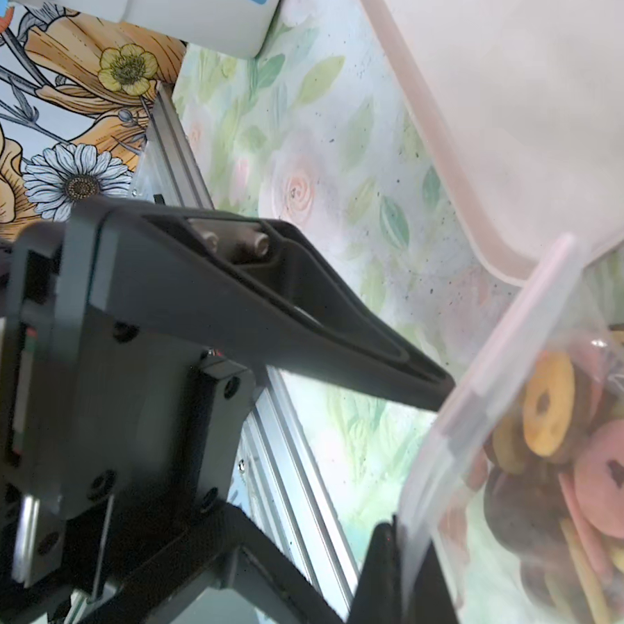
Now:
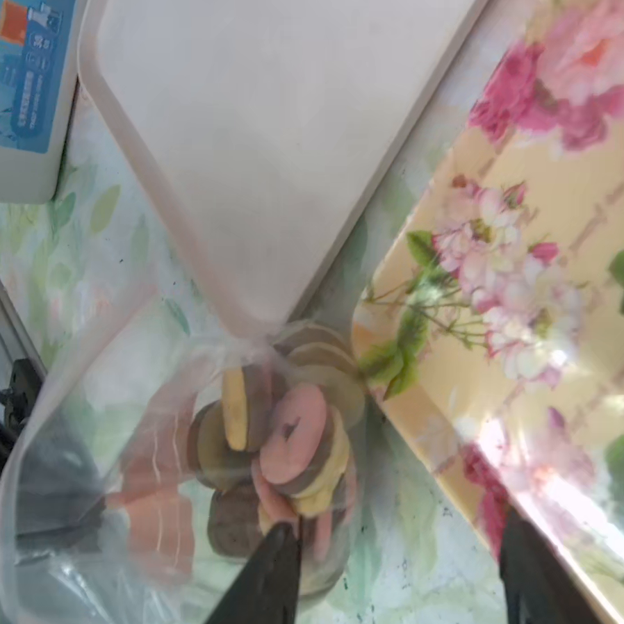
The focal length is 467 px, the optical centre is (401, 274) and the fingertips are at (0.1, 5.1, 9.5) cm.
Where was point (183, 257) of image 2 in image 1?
[433, 157]
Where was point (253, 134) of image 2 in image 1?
[561, 29]
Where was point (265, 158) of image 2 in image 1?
[575, 62]
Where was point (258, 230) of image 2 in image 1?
[548, 147]
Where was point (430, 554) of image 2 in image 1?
out of view
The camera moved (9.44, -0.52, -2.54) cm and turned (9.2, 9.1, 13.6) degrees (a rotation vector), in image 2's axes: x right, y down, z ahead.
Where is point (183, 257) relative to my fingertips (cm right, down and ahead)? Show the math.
Same point in image 1: (433, 157)
Lens distortion: small
With the camera's turn undone = (433, 157) rotated by (-9.2, -9.1, -13.6) degrees = (340, 238)
Parallax in x = 340 - 183 = 157 px
Pixels from centre = 340 - 401 = -61 px
Depth = (focal length * move right - pixels from centre * move ahead) / parallax = (467 * 9.44 - (-61) * (-2.54)) / 157 = (4408.48 - 154.94) / 157 = 4253.54 / 157 = 27.1 cm
Right of the camera = (x - centre x) * depth / focal length = (183 - 401) * 27.1 / 467 = -12.7 cm
Down from the camera = (y - centre y) * depth / focal length = (257 - 274) * 27.1 / 467 = -1.0 cm
Offset = (right, down, depth) - fingertips = (-12.7, -1.0, 27.1) - (0.1, 5.1, 9.5) = (-12.8, -6.1, 17.6) cm
Would closing now pinch that exact spot? no
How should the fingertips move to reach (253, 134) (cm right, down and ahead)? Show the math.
Same point in image 1: (561, 29)
Lens distortion: small
With the camera's turn undone = (561, 29) rotated by (-9.2, -9.1, -13.6) degrees = (427, 104)
Parallax in x = 427 - 253 = 174 px
Pixels from centre = 427 - 401 = 26 px
Depth = (focal length * move right - pixels from centre * move ahead) / parallax = (467 * 9.44 - 26 * (-2.54)) / 174 = (4408.48 - (-66.04)) / 174 = 4474.52 / 174 = 25.7 cm
Right of the camera ~ -8.2 cm
Down from the camera ~ -7.2 cm
Offset = (right, down, depth) - fingertips = (-8.2, -7.2, 25.7) - (0.1, 5.1, 9.5) = (-8.3, -12.3, 16.2) cm
Would closing now pinch that exact spot? no
